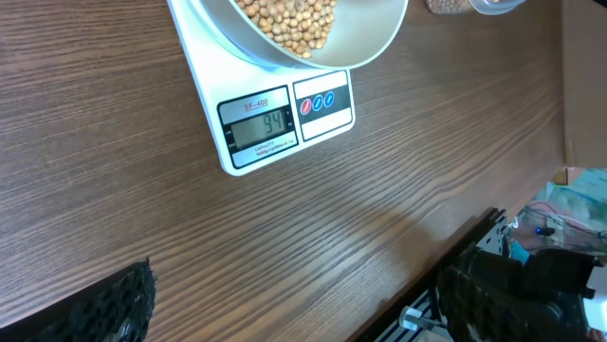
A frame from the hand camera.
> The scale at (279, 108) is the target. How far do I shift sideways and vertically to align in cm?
Left by 2.1 centimeters, up by 0.4 centimeters
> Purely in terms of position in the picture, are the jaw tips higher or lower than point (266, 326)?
Higher
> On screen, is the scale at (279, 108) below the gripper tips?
No
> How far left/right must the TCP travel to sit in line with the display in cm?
Left by 4.1 centimeters
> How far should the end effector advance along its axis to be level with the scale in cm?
19.3 centimeters
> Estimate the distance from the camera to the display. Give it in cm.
25.5 centimeters
